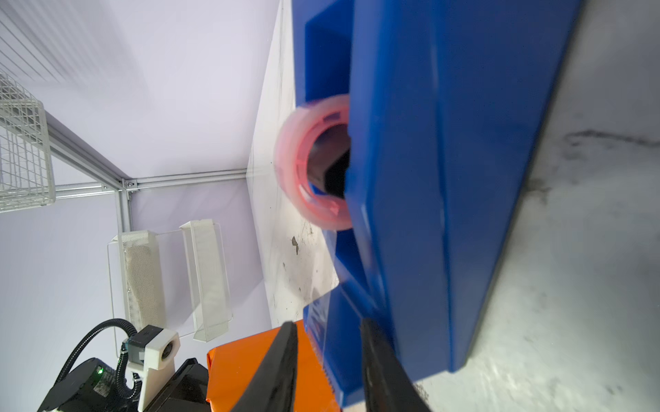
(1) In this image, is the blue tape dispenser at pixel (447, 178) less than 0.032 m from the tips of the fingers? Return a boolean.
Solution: False
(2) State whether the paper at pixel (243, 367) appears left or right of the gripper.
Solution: Left
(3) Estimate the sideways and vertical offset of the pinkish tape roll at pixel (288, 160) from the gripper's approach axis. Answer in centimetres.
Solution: 1.1 cm left / 6.5 cm up
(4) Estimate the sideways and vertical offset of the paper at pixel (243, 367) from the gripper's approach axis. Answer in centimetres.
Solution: 9.1 cm left / 19.0 cm down
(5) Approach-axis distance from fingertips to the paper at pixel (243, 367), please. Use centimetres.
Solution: 9.3 cm
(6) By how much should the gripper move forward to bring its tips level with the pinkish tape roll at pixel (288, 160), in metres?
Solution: 0.007 m
